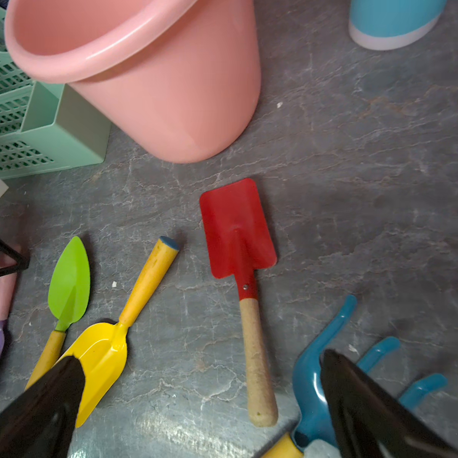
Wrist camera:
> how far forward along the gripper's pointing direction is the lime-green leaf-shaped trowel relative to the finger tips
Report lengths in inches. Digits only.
8.4
